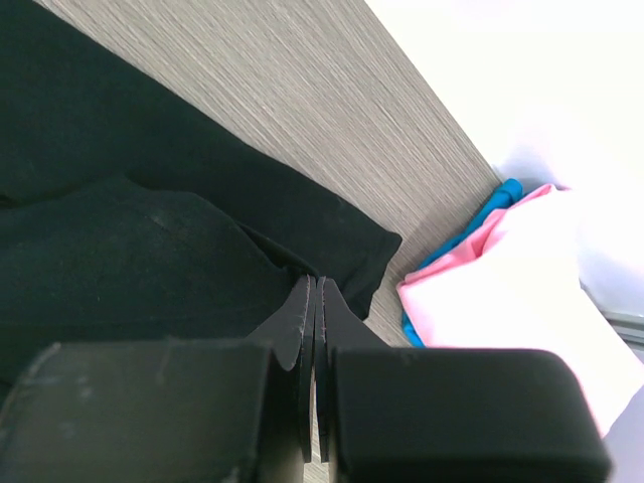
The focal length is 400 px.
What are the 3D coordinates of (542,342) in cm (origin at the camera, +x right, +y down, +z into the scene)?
(20.1, 9.3, 35.7)

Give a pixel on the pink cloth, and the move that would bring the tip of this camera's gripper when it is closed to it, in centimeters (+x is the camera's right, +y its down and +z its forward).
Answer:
[503,282], offset (15.3, 1.6, 17.7)

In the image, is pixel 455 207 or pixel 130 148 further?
pixel 455 207

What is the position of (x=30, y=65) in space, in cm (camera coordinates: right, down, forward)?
(-19.4, -11.6, 25.8)

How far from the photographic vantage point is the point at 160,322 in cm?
28.6

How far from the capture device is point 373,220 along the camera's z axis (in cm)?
34.7

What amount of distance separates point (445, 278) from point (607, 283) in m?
0.28

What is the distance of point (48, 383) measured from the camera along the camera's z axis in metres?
0.03

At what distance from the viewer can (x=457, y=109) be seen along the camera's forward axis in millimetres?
396

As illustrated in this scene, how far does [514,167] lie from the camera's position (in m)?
0.42

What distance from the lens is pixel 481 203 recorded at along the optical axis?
1.346 ft

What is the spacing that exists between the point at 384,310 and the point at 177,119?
9.36 inches

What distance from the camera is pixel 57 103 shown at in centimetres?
26.4

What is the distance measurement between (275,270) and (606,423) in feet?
1.14

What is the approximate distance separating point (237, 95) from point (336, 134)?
0.293ft

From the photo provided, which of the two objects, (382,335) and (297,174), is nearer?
(297,174)

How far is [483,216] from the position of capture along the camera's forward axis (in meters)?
0.39

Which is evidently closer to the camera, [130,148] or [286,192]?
[130,148]
